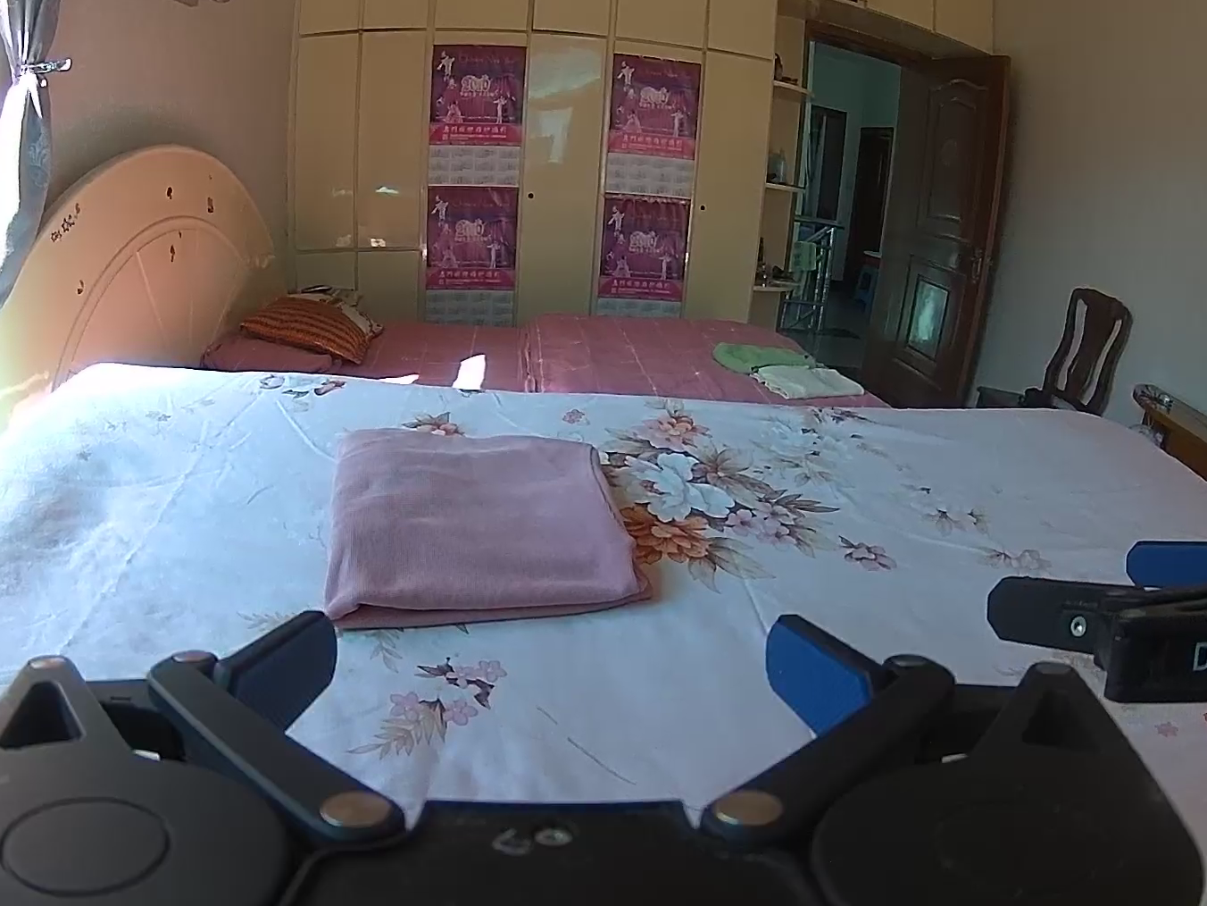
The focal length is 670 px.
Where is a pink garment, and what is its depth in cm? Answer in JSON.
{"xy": [474, 526], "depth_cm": 54.1}
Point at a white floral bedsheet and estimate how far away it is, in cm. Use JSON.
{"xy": [885, 499], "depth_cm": 67.5}
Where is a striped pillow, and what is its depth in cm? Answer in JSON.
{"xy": [313, 330], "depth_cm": 194.7}
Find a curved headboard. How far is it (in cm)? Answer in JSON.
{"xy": [144, 267], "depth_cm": 136.1}
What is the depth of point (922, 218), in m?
3.222
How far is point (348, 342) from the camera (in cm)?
199.2
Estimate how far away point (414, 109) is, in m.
2.482
